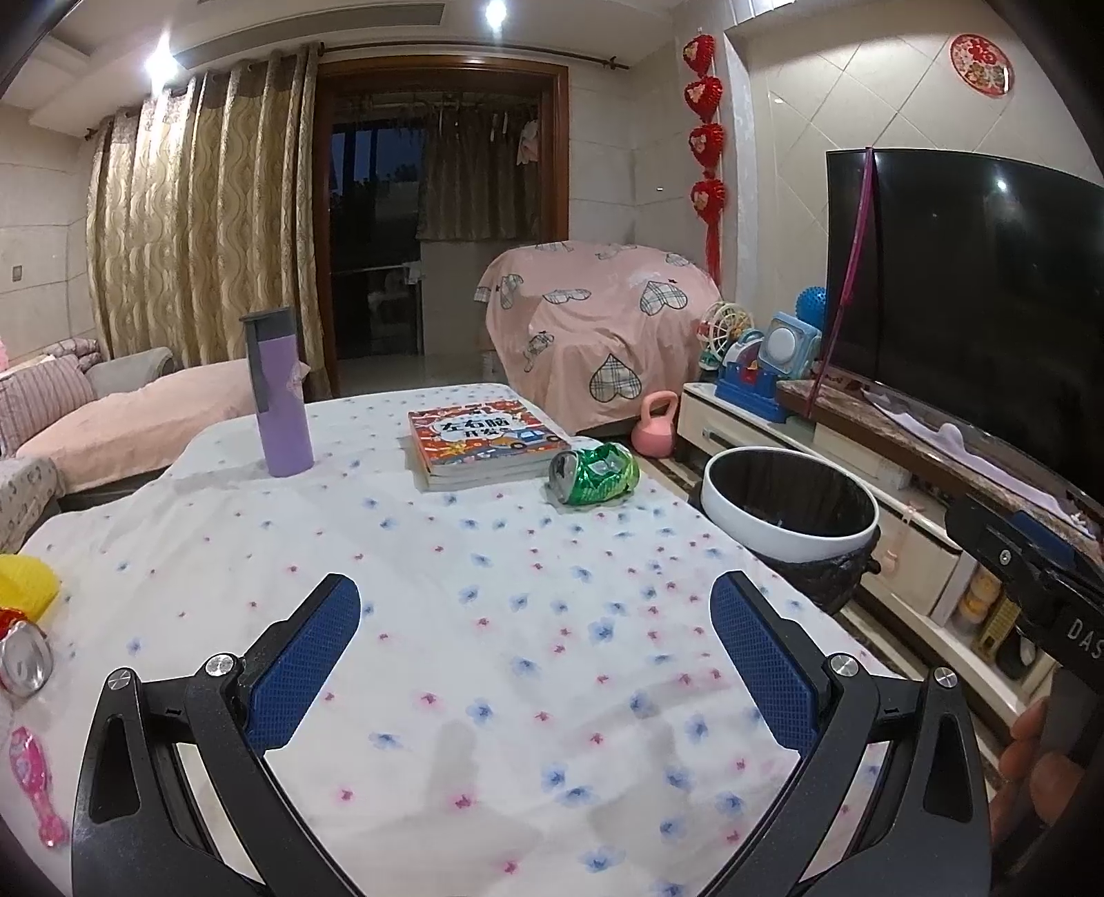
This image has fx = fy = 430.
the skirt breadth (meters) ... No skirt in view
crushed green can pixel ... column 595, row 473
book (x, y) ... column 482, row 441
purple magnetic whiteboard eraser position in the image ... No purple magnetic whiteboard eraser in view
